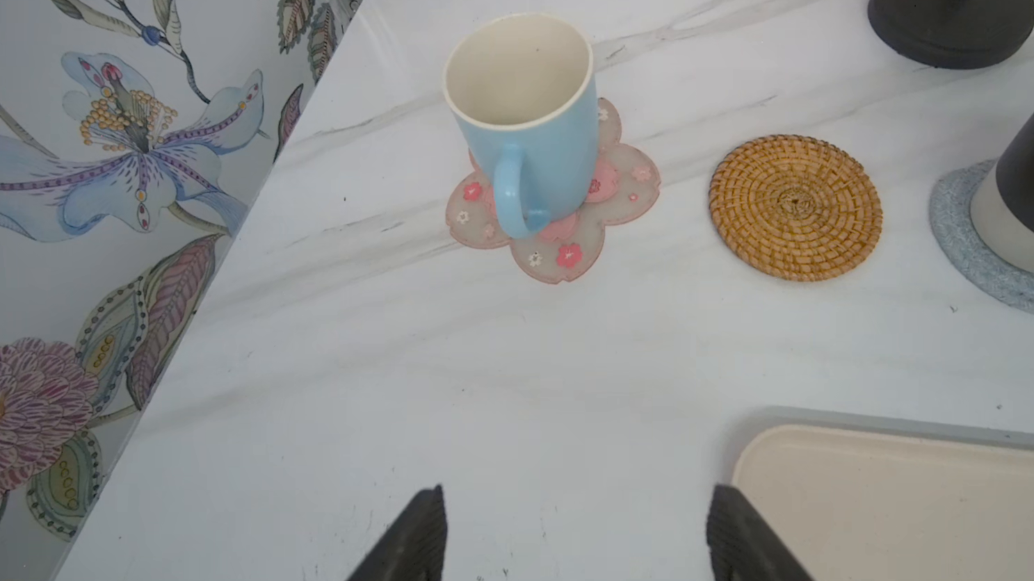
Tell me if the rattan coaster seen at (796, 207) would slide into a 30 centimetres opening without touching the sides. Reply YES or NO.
YES.
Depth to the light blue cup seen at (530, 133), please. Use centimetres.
The range from the camera to the light blue cup seen at (530, 133) is 23.5 centimetres.
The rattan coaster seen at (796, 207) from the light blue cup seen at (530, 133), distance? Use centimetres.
distance from the rattan coaster seen at (796, 207) to the light blue cup seen at (530, 133) is roughly 18.6 centimetres
